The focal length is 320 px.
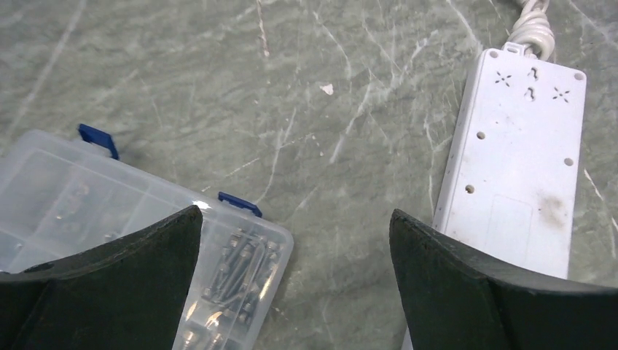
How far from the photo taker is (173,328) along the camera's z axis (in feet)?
0.385

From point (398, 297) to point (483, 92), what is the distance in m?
0.161

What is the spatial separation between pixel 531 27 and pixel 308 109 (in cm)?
19.2

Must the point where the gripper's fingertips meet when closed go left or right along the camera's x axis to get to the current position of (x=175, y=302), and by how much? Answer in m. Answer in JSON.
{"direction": "left", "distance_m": 0.044}

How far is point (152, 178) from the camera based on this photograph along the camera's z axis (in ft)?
0.671

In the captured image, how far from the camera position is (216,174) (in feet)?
0.820

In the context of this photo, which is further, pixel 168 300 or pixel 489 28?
pixel 489 28

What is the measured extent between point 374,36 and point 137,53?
22.4 cm

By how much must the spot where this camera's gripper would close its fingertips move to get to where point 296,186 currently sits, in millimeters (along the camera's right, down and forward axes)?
(-3, -10, 96)

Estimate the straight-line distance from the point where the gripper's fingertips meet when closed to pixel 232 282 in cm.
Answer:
6.8

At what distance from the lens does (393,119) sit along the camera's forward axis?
0.264m

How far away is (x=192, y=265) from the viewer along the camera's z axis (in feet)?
0.447

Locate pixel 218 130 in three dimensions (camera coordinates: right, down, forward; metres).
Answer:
(-0.075, -0.039, 0.263)

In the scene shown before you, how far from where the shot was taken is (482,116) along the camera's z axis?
0.225 m

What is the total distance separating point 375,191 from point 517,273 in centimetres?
16.7

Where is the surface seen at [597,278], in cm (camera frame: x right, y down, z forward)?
(20.2, 7.1, 21.8)

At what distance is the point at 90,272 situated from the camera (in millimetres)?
73

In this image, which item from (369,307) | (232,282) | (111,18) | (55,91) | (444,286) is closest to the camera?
(444,286)

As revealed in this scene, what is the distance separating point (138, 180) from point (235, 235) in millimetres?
75

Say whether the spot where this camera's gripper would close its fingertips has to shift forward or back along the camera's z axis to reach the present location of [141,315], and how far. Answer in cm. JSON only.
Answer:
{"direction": "back", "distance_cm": 5.5}

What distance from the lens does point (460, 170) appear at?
0.694ft

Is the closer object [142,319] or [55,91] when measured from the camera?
[142,319]

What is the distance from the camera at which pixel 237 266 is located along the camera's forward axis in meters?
0.186

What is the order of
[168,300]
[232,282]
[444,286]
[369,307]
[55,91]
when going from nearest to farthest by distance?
[444,286] → [168,300] → [232,282] → [369,307] → [55,91]

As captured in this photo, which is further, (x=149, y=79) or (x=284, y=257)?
(x=149, y=79)

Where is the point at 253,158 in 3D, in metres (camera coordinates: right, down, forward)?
(-0.044, -0.015, 0.254)

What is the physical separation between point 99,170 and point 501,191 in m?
0.265
